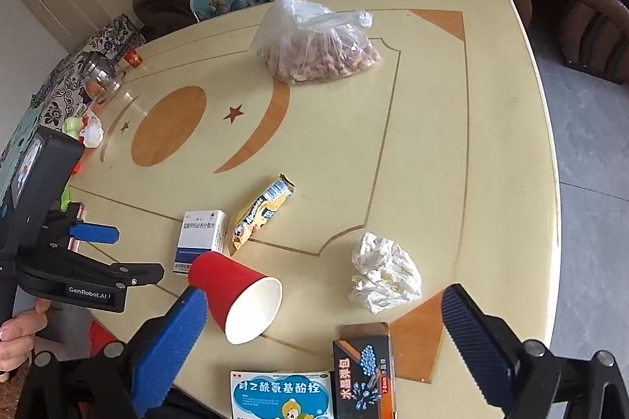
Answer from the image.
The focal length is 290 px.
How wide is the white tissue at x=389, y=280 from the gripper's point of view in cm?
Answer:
About 5.7 cm
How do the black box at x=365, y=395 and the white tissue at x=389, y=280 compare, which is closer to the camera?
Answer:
The black box
